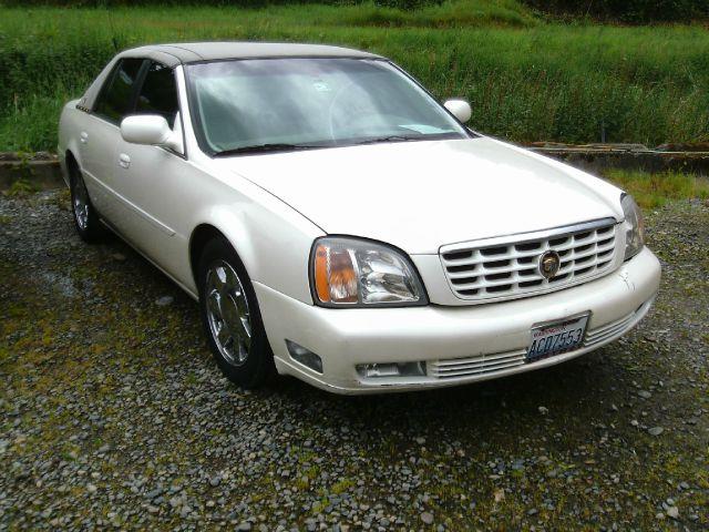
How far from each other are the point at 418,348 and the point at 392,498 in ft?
1.76

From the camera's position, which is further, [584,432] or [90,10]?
[90,10]

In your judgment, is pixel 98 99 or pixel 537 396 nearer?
pixel 537 396

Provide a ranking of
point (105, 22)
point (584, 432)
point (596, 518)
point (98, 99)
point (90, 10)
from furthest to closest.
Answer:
point (90, 10)
point (105, 22)
point (98, 99)
point (584, 432)
point (596, 518)

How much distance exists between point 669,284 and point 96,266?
378cm

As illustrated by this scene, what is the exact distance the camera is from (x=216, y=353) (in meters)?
3.17

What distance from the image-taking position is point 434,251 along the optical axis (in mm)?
2348

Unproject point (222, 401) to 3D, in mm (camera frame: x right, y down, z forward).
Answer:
(-582, 597, 2943)

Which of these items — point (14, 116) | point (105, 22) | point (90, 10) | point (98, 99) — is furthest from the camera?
point (90, 10)

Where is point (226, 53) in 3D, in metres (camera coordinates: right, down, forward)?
(-0.70, -1.16, 3.67)

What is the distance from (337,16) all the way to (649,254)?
1823cm

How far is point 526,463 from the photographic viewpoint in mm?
2518

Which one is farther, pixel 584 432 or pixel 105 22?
pixel 105 22

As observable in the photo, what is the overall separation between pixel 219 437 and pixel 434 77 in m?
8.01

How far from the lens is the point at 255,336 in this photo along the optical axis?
2768mm

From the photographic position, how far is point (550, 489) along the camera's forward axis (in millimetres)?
2387

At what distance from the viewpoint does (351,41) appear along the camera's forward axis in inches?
536

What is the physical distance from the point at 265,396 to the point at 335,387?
0.62 m

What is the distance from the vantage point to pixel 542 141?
25.6 ft

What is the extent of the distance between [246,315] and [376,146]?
105cm

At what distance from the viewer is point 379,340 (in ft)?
7.54

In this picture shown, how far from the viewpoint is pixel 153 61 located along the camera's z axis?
12.7ft

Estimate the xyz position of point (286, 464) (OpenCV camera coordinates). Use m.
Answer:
(-0.26, 0.75, 2.53)
